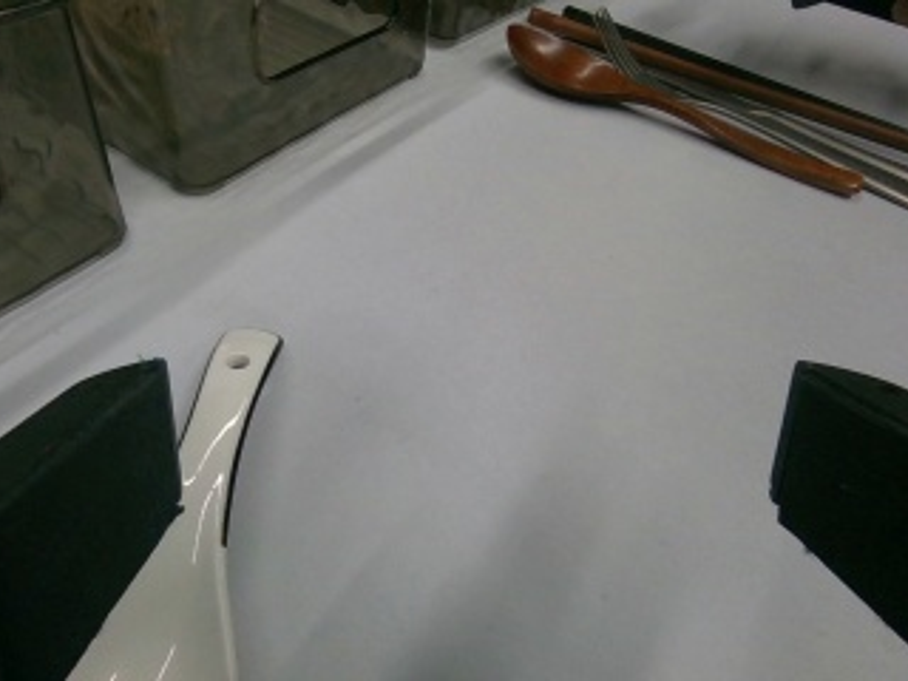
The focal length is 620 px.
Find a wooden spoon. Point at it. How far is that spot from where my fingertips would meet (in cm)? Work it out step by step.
Where the fingertips would meet: at (472, 382), depth ≈ 11.4 cm
Wooden spoon: at (568, 69), depth ≈ 30.0 cm
Forward = object depth - fingertip depth = 30.0 - 11.4 = 18.6 cm
Right of the fingertips ≈ 6.3 cm
Down from the fingertips ≈ -14.0 cm
Distance = √(forward² + right² + down²) = √(18.6² + 6.3² + (-14.0)²) = 24.1 cm
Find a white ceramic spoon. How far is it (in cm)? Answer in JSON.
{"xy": [163, 642], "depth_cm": 11.9}
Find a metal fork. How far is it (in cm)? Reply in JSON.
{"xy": [886, 183], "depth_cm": 28.8}
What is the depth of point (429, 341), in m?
0.195
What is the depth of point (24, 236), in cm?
17.3
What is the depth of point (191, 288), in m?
0.196
